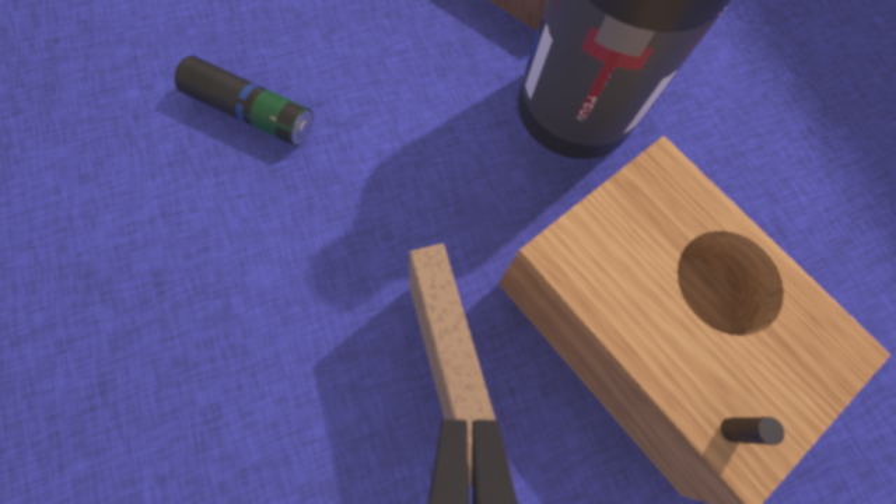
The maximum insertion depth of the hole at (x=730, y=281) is 0.033 meters.
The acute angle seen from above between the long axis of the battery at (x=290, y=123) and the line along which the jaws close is 25°.
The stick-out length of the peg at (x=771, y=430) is 0.022 meters.
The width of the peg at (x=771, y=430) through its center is 0.009 meters.
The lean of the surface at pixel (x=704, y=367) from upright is 90°.
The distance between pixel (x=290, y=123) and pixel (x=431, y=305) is 0.129 meters.
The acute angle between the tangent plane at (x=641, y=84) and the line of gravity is 0°.
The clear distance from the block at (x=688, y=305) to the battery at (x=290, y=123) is 0.128 meters.
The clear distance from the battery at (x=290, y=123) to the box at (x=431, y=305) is 0.097 meters.
